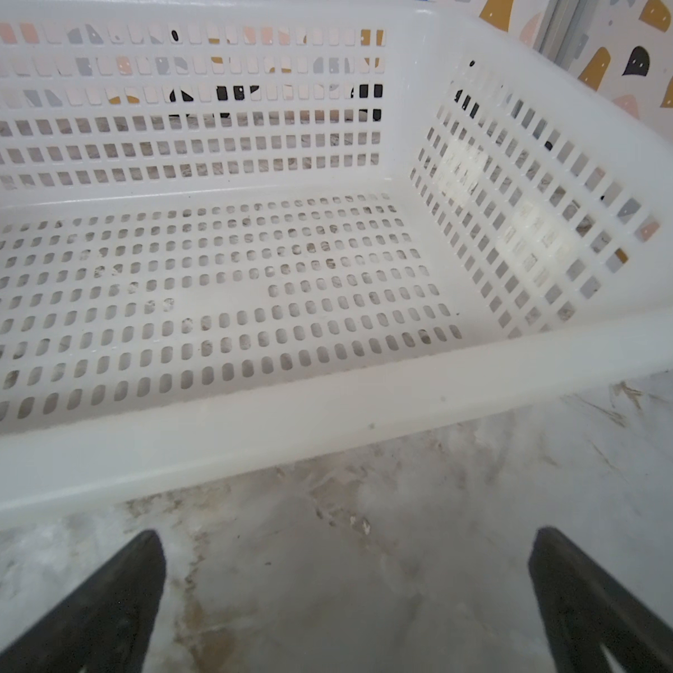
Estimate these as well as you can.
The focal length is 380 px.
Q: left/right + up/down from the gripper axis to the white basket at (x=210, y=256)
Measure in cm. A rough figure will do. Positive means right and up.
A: (-9, 3)
